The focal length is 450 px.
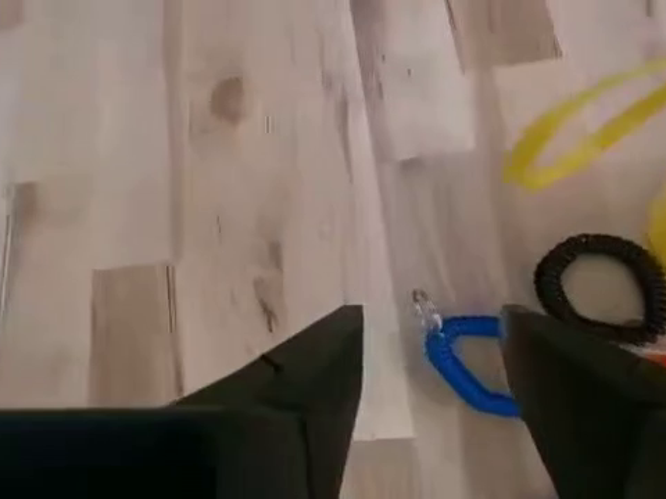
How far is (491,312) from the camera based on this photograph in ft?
0.603

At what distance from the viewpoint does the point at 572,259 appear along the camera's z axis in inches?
6.94

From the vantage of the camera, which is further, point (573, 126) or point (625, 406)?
point (573, 126)

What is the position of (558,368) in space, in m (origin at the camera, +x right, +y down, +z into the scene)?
(0.040, 0.021, 0.076)

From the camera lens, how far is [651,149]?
18.2 cm

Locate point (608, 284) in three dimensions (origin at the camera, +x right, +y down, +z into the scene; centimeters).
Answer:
(11.0, 1.4, 17.1)

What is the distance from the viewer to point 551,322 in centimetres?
8.9

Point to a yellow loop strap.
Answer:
(626, 118)

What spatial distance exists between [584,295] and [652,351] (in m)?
0.031

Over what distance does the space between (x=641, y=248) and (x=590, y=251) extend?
1.9 centimetres

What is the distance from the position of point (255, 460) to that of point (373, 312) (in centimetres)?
15.8

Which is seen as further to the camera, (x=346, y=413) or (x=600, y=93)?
(x=600, y=93)

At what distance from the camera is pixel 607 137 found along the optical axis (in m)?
0.190

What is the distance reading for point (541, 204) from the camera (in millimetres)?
192

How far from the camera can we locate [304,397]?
63 mm

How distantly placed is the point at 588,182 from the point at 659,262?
0.044 metres

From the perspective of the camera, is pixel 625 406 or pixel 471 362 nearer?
pixel 625 406

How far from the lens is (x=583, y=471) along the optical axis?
0.227 ft
